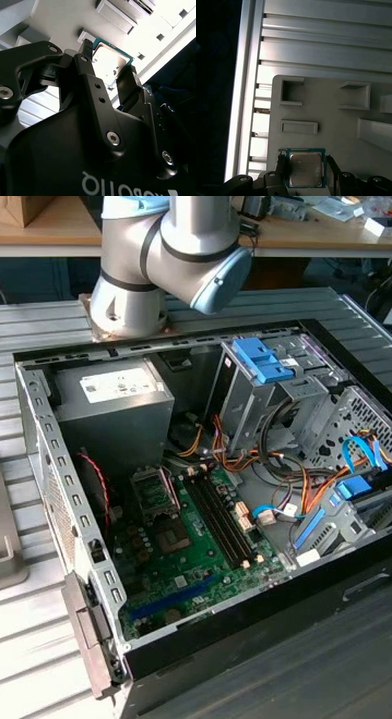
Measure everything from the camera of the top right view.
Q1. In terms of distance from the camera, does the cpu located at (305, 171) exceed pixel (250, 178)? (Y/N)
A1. Y

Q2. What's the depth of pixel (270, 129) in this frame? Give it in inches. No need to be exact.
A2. Depth: 10 inches.

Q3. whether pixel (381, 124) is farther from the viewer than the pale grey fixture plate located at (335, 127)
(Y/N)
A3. N

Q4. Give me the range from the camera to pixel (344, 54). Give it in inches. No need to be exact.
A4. It's roughly 11 inches from the lens.

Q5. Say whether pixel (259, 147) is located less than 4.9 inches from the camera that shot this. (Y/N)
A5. N

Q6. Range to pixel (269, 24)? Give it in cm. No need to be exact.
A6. That's 28 centimetres.

